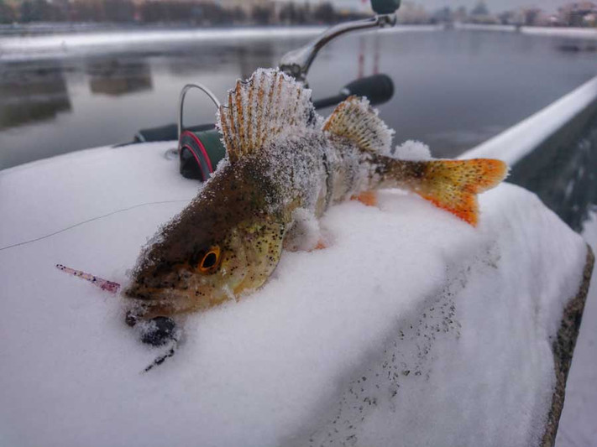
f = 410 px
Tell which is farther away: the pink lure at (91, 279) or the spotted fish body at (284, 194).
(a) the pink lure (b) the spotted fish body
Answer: b
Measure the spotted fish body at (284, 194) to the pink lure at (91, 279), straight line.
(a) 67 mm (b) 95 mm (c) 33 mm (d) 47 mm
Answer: a
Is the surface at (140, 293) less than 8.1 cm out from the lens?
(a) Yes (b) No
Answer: b
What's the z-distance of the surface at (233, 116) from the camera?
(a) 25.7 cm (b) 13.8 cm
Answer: b
